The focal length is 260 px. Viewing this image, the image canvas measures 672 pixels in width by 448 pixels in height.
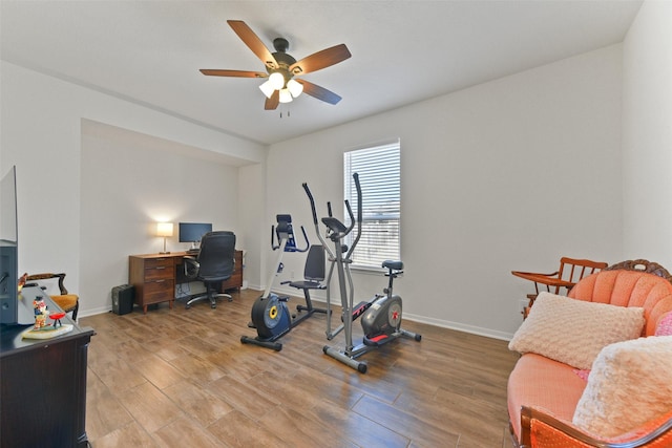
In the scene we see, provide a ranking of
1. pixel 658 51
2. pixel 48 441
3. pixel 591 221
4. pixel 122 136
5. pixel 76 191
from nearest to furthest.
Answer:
pixel 48 441 → pixel 658 51 → pixel 591 221 → pixel 76 191 → pixel 122 136

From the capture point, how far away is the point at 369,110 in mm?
3559

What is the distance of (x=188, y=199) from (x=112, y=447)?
3.90 meters

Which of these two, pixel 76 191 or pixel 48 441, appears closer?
pixel 48 441

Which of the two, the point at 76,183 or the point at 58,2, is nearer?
the point at 58,2

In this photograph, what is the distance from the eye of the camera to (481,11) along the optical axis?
1908 millimetres

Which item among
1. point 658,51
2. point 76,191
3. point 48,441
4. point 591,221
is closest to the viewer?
point 48,441

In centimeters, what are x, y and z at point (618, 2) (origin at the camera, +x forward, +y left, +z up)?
(185, -199, 156)

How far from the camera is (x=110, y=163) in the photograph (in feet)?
12.5

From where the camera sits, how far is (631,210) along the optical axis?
6.79 ft

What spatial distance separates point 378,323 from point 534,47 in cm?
286

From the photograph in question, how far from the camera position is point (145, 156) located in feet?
13.6

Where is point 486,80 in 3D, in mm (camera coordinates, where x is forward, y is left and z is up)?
(2836, -1625, 1551)

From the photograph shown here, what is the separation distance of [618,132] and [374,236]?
2.60 meters

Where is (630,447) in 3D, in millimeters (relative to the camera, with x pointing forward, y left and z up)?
(668, -748, -568)

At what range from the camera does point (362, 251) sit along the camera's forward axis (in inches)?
153

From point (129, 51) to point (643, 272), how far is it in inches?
165

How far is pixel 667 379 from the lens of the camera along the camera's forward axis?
700 mm

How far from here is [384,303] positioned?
2623mm

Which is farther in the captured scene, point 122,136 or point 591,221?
point 122,136

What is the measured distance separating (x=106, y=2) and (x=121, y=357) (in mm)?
2853

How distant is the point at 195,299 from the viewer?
3996 mm

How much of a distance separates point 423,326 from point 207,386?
2.33m
